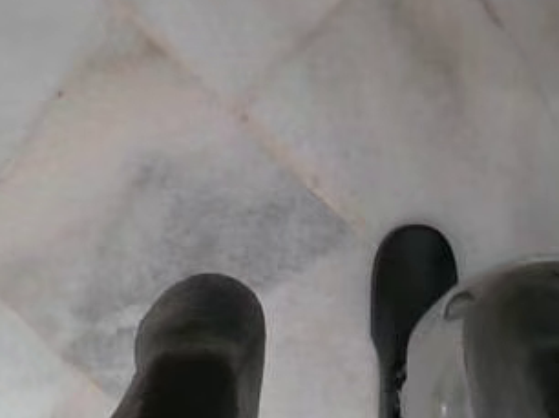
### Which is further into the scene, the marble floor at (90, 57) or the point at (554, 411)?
the marble floor at (90, 57)

